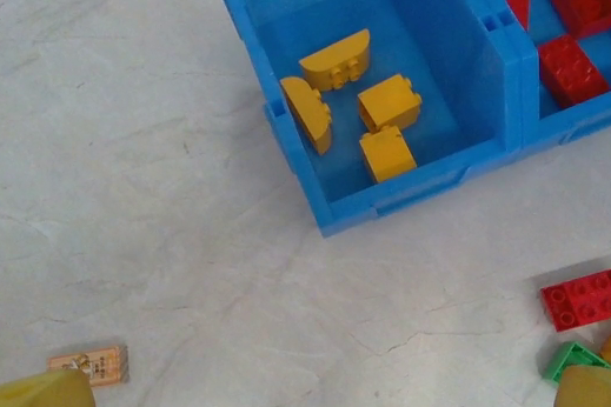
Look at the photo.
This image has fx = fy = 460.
In a horizontally flipped copy of this photo, which side would the yellow brick at (387, 157) be on compared with the green lego at (573, 354), left or right? Answer in JSON.
=> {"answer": "right"}
Is the horizontal gap from the green lego at (573, 354) to the left edge bigger than half the image width? Answer in JSON.
=> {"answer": "yes"}
